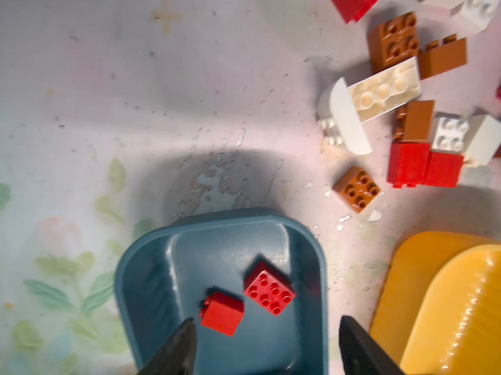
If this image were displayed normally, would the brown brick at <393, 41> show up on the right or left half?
right
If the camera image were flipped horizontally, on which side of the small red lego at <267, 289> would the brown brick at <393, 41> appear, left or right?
left
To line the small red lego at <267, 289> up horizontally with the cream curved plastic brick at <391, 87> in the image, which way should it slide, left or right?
right
